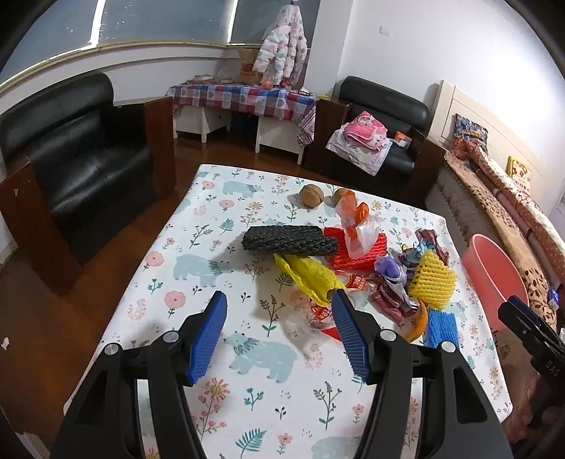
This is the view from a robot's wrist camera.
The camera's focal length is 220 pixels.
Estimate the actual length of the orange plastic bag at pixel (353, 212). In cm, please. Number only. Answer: 7.5
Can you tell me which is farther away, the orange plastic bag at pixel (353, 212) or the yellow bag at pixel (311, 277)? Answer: orange plastic bag
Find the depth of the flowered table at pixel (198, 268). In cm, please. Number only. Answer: 22.9
